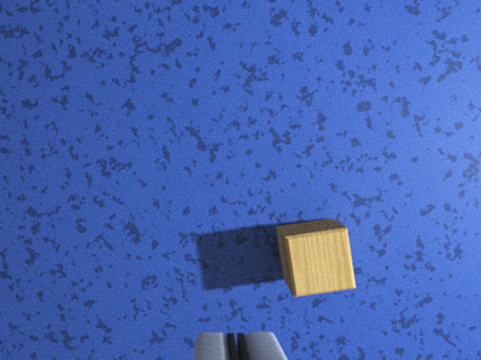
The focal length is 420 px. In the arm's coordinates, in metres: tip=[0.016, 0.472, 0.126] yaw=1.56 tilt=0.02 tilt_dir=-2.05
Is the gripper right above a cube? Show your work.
Cube: at (315, 257)
Going straight down, the gripper lands at: (223, 262)
Gap right in the picture ≈ 0.047 m
Gap up in the picture ≈ 0.011 m
Picture right, in the arm's axes = (cos(yaw), sin(yaw)) = (cos(1.56), sin(1.56)) = (0.011, 1.000)
Picture up, in the arm's axes = (-sin(yaw), cos(yaw)) = (-1.000, 0.011)
Move = gap right × picture right + gap up × picture up = 0.047 × (0.011, 1.000) + 0.011 × (-1.000, 0.011) = (-0.010, 0.047) m
New position = tip + move = (0.016, 0.472) + (-0.010, 0.047) = (0.006, 0.519) m
Distance to move = √((-0.010)² + 0.047²) = 0.048 m
Lined up (within 0.02 m)? 0.048 ≥ 0.02, so no
